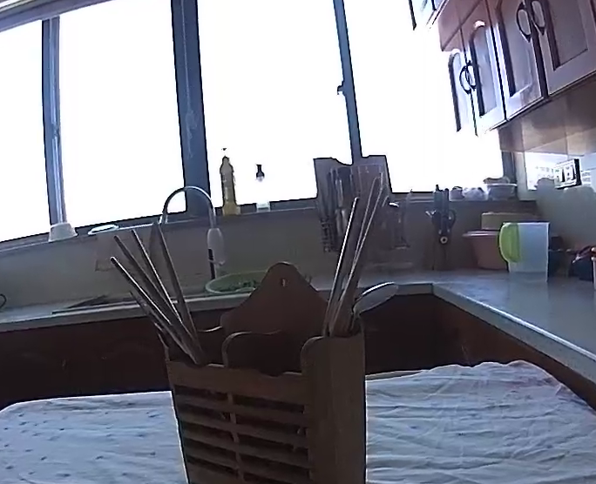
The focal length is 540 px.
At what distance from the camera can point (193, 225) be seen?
2.032m

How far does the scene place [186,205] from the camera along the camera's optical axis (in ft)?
7.117

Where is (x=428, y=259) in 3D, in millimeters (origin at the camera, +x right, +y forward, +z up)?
(457, 1861, -53)

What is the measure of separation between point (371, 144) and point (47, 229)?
1.463 meters

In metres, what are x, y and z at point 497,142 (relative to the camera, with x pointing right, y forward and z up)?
(0.836, 2.166, 0.455)

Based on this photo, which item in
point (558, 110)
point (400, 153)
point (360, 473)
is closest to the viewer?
point (360, 473)

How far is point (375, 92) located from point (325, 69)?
234 mm

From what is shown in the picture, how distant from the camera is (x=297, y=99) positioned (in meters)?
2.240

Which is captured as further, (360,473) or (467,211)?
(467,211)

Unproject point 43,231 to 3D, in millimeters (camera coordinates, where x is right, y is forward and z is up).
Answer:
(-1142, 2252, 89)

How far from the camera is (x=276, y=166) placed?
87.56 inches

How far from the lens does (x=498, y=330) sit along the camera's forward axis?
0.911 m

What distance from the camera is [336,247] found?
182.2 cm

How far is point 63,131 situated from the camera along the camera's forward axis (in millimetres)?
2282

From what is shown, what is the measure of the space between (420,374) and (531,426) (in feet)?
0.730

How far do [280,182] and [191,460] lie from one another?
1.851 m

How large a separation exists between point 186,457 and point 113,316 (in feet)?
3.819

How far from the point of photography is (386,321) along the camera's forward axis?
146.7 cm

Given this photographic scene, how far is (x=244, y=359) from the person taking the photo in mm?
383

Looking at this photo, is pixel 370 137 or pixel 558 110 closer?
pixel 558 110

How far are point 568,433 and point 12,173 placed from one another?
247.2 cm

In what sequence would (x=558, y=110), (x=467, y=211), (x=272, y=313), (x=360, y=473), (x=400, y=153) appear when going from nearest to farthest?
(x=360, y=473) → (x=272, y=313) → (x=558, y=110) → (x=467, y=211) → (x=400, y=153)

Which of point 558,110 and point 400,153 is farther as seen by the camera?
point 400,153
